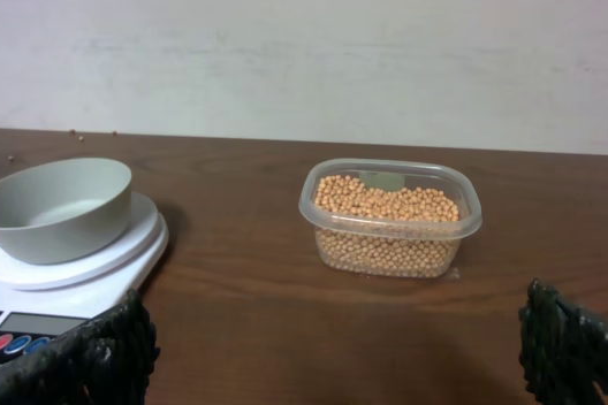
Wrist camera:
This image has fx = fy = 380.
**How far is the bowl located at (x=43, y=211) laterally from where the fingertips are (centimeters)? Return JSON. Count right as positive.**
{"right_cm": -27.5}

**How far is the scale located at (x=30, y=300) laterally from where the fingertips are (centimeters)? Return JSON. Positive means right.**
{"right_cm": -23.5}

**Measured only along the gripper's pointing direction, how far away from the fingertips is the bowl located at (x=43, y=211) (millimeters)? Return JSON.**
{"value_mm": 240}

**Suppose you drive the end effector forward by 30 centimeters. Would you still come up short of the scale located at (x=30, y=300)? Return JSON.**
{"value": false}

